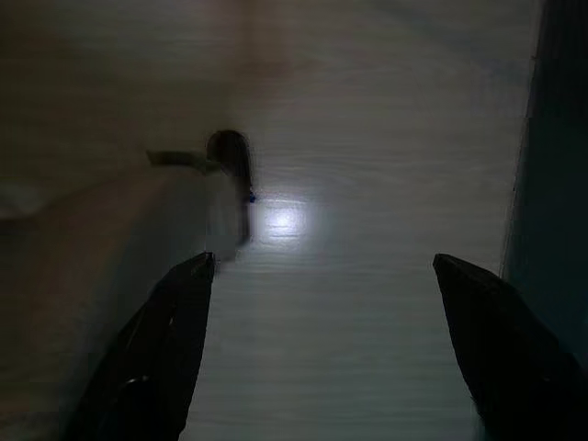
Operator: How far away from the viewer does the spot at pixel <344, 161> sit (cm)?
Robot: about 57.2 centimetres
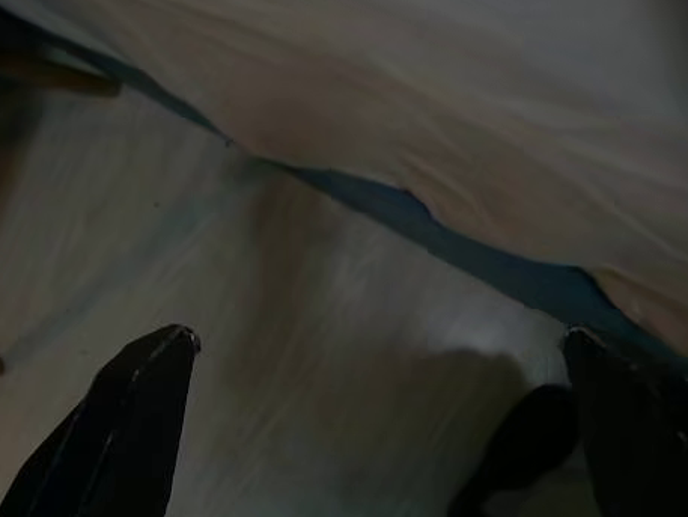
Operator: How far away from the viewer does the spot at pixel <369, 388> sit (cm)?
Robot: about 61.0 centimetres
